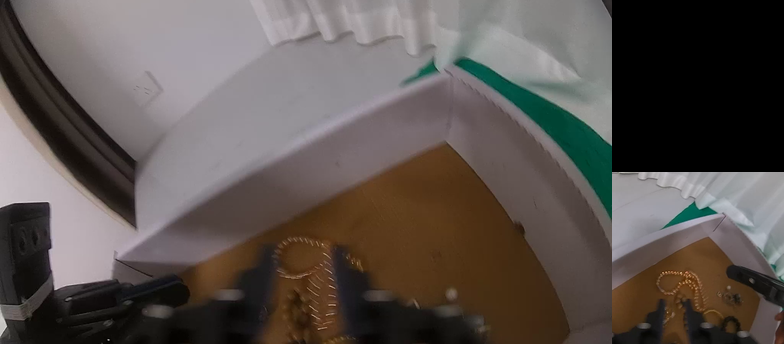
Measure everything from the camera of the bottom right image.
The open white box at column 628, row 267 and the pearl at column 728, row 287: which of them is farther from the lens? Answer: pearl
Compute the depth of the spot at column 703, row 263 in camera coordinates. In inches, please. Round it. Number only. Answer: 12
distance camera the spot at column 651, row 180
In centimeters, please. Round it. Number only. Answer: 52
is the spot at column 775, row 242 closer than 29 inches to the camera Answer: yes
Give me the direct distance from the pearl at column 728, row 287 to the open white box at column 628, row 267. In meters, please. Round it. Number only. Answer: 0.25
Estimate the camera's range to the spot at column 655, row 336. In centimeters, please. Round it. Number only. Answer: 6
